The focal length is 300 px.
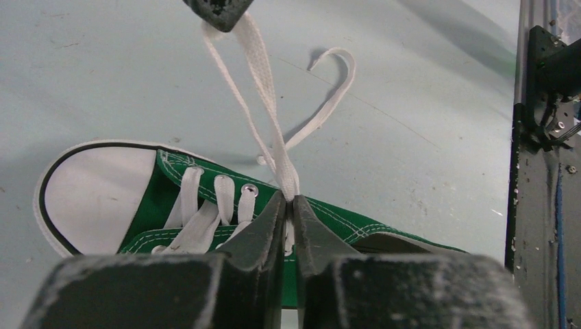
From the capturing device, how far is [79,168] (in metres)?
0.162

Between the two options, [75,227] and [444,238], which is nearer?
[75,227]

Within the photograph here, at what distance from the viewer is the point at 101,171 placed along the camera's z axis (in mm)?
164

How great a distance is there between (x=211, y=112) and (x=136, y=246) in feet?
0.397

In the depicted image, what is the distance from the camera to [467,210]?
0.958ft

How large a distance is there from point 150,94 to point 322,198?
0.160 metres

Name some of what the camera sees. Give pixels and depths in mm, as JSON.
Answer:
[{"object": "dark rail", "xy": [541, 172], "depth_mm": 345}, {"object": "shoe", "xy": [164, 199], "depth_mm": 165}]

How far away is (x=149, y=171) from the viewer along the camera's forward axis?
16.9 cm

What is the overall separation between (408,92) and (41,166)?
32.8 centimetres

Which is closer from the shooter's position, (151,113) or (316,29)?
(151,113)

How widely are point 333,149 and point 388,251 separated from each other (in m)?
0.115

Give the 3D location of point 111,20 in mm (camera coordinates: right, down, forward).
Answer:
(-148, -118, 239)

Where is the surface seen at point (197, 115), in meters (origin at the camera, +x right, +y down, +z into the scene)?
(-0.076, -0.040, 0.235)

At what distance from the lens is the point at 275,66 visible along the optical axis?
276 mm

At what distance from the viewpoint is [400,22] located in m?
0.359

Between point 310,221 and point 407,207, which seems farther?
point 407,207

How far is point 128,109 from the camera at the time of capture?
0.720 feet

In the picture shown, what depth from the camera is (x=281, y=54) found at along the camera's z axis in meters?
0.283
